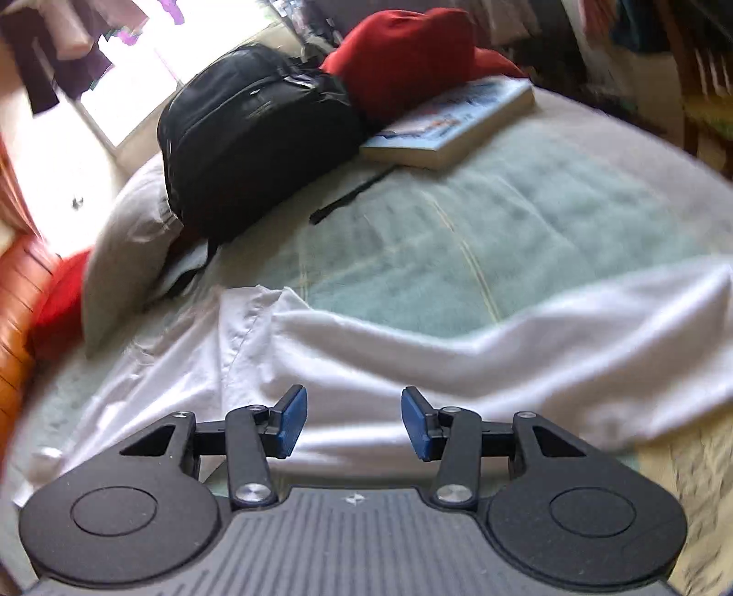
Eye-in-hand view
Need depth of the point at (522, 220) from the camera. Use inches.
It's roughly 10.1 inches from the lens.
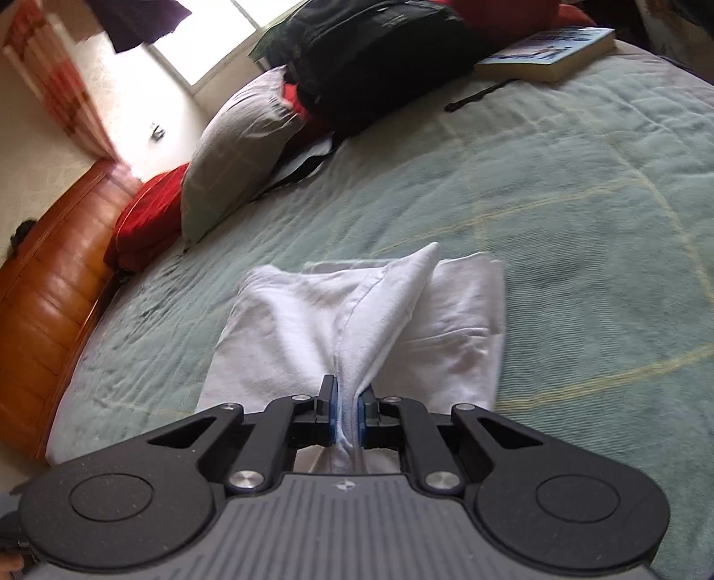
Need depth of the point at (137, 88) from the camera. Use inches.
It's roughly 65.5 inches from the lens.
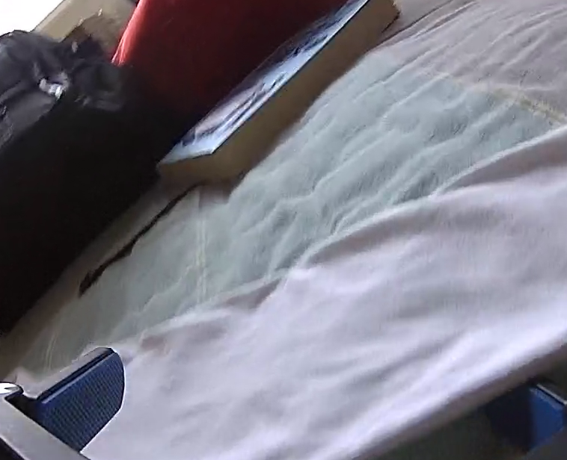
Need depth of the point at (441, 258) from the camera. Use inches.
It's roughly 7.1 inches from the lens.
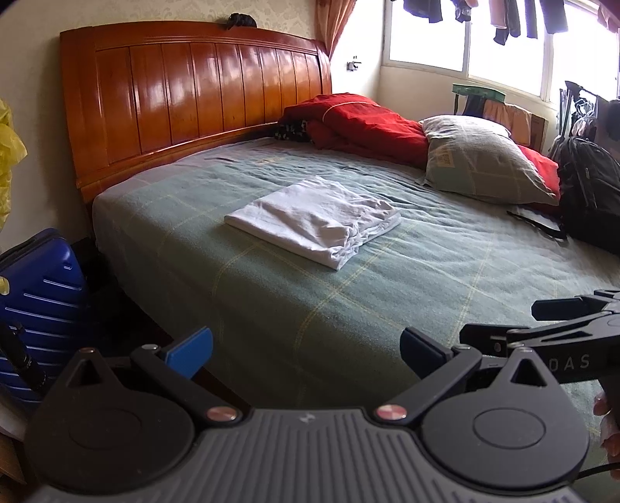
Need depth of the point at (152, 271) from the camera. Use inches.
It's roughly 20.5 inches from the lens.
